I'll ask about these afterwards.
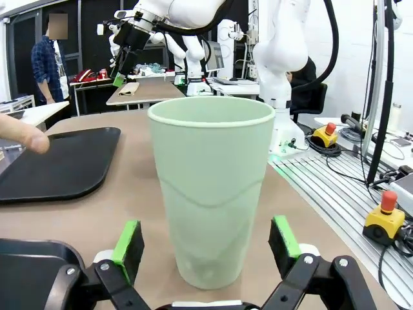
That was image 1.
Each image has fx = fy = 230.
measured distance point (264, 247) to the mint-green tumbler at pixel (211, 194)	141 mm
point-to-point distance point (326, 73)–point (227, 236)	699 mm
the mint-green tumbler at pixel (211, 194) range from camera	137 mm
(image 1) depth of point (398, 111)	959 mm
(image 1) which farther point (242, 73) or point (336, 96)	point (242, 73)
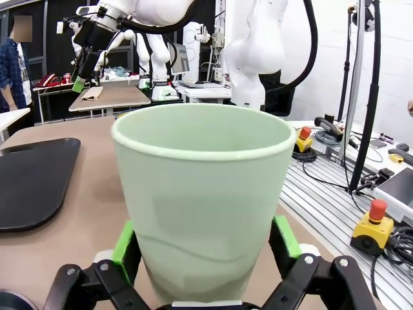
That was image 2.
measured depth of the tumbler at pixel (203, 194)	75 mm
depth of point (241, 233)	87 mm
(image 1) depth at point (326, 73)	650 mm
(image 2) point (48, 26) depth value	3177 mm
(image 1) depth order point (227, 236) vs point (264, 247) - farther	point (264, 247)
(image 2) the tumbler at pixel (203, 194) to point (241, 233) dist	26 mm
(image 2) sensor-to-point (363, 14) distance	510 mm
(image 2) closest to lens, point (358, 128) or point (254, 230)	point (254, 230)
